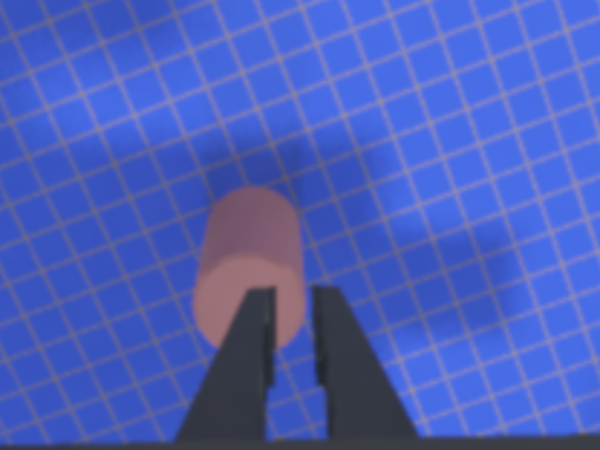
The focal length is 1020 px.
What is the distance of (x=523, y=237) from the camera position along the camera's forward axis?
0.220m

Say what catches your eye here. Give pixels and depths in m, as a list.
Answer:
- cylinder [249, 258]: 0.177 m

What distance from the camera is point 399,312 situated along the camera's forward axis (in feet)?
0.739

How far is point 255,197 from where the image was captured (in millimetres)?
207

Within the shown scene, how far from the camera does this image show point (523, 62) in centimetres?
20.8

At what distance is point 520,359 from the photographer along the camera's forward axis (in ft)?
0.753

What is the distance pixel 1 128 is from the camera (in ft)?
0.687

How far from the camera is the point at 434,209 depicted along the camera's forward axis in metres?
0.218

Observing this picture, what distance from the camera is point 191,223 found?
0.217 meters
